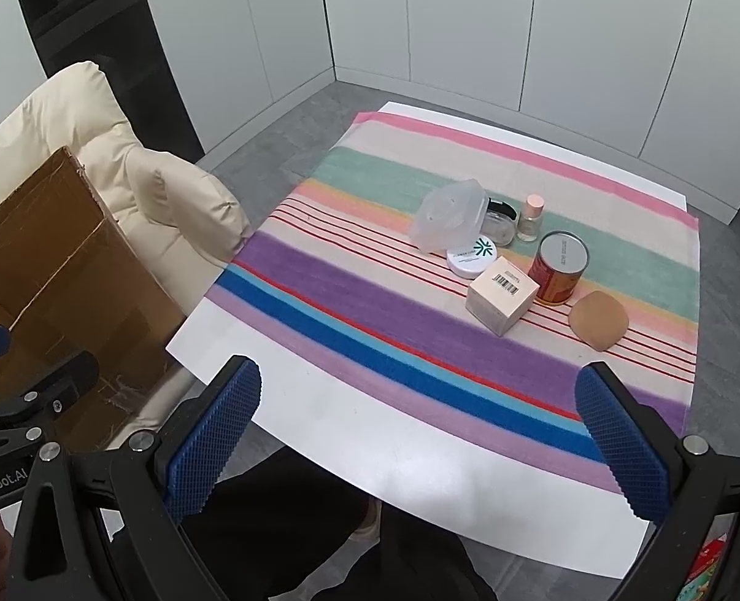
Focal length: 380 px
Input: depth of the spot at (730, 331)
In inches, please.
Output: Close to 28.1 in.
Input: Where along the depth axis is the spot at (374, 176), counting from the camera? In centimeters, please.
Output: Somewhere near 50.4 cm.
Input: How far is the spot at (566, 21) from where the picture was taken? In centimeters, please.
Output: Estimated at 77.6 cm.
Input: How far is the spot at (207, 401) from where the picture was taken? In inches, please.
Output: I'd estimate 3.5 in.
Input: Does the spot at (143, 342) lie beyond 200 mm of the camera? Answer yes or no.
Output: yes
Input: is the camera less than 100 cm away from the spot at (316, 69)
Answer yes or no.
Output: no
